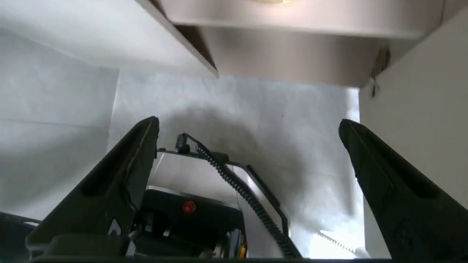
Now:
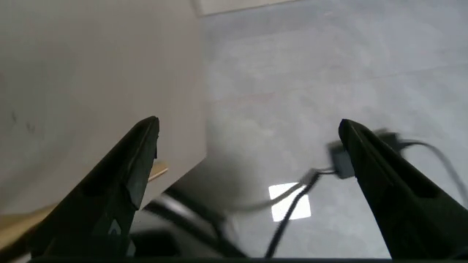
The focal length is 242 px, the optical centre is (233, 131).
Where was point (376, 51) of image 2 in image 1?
out of view
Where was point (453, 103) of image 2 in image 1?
out of view
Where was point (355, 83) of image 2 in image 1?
out of view
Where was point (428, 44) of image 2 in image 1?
out of view
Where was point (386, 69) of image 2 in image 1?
out of view
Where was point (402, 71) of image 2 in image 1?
out of view
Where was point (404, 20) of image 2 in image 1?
out of view
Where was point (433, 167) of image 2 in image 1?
out of view
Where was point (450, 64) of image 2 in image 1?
out of view
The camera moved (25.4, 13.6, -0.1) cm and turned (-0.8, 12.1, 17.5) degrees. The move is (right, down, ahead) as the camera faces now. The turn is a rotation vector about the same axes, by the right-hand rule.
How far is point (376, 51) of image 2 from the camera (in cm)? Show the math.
Same point in image 1: out of view, so can't triangulate
Estimated depth ~ 77.9 cm
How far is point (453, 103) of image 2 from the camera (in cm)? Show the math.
Same point in image 1: out of view, so can't triangulate
Estimated depth ~ 79.7 cm
